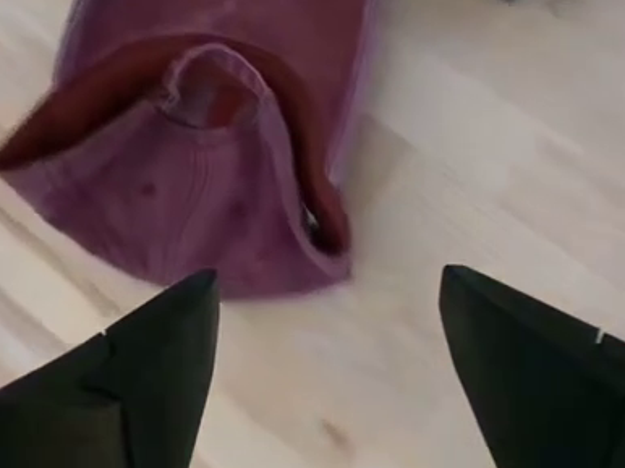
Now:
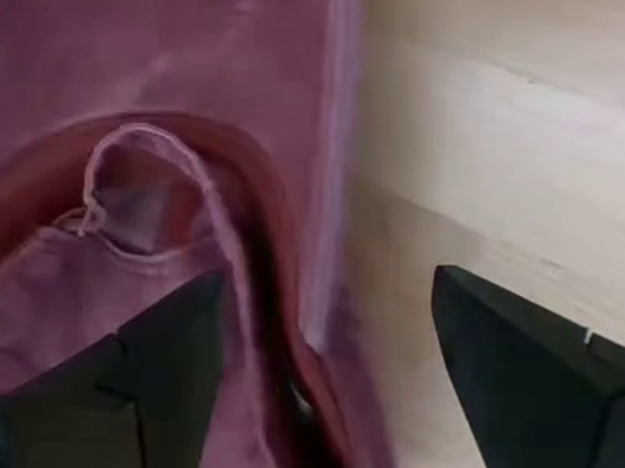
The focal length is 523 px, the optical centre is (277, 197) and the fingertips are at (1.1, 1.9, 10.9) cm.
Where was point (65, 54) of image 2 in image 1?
out of view
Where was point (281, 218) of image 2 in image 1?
[312, 119]
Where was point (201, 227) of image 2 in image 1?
[243, 117]
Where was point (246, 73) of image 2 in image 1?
[291, 25]
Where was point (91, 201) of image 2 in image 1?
[174, 89]
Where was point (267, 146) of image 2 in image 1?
[302, 75]
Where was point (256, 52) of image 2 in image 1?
[300, 14]
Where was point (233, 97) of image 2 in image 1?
[280, 39]
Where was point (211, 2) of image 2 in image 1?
out of view
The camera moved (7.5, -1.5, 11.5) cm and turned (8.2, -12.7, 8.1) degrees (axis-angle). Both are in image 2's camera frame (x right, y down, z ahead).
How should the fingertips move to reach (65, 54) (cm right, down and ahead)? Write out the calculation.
In image 1: out of view, so can't triangulate
Depth by eye ≈ 19.9 cm
Right of the camera = (x − centre x) × depth / focal length = (65 − 277) × 19.9 / 523 = -8.1 cm
Down from the camera = (y − centre y) × depth / focal length = (54 − 197) × 19.9 / 523 = -5.4 cm
Offset = (right, down, depth) − fingertips = (-8.1, -5.4, 19.9) − (1.1, 1.9, 10.9) = (-9.2, -7.3, 9.0) cm
Between the fingers? no
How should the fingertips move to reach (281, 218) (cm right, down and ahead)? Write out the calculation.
In image 1: (312, 119)
Lens distortion: small
Without the rotation = (312, 119) rotated by (-8.2, 12.7, -8.1) degrees = (424, 180)
Shift in x = 424 − 281 = 143 px
Pixels from centre = 424 − 277 = 147 px
Depth = (focal length × move right − pixels from centre × move ahead) / shift = (523 × 7.5 − 147 × 11.5) / 143 = (3922.5 − 1690.5) / 143 = 2232 / 143 = 15.6 cm
Right of the camera = (x − centre x) × depth / focal length = (281 − 277) × 15.6 / 523 = 0.1 cm
Down from the camera = (y − centre y) × depth / focal length = (218 − 197) × 15.6 / 523 = 0.6 cm
Offset = (right, down, depth) − fingertips = (0.1, 0.6, 15.6) − (1.1, 1.9, 10.9) = (-1.0, -1.3, 4.7) cm
Between the fingers? no
